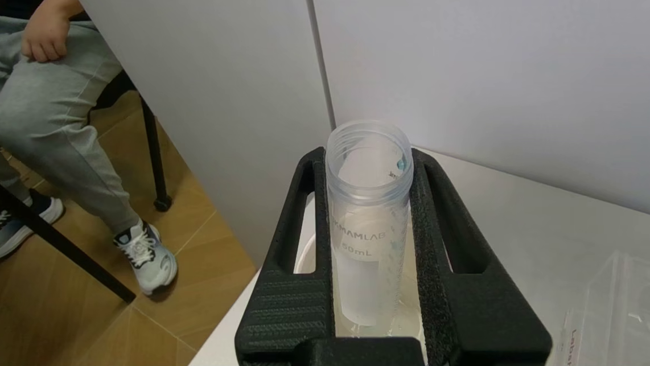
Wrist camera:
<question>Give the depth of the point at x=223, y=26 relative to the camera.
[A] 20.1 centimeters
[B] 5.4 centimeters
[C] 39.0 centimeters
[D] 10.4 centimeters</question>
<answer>C</answer>
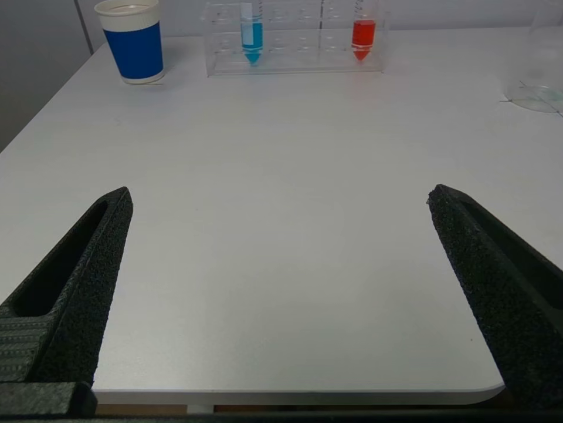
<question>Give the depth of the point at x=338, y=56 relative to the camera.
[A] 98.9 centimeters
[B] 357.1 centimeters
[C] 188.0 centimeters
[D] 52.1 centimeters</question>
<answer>D</answer>
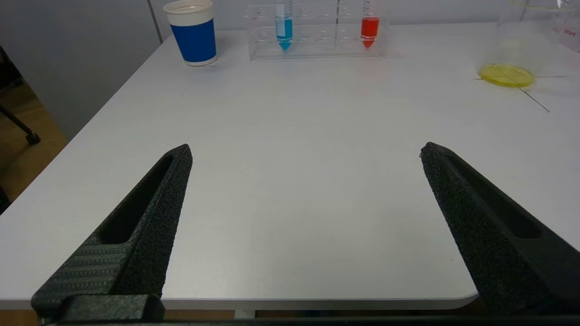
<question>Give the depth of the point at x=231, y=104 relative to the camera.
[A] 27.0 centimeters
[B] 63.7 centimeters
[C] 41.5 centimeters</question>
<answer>C</answer>
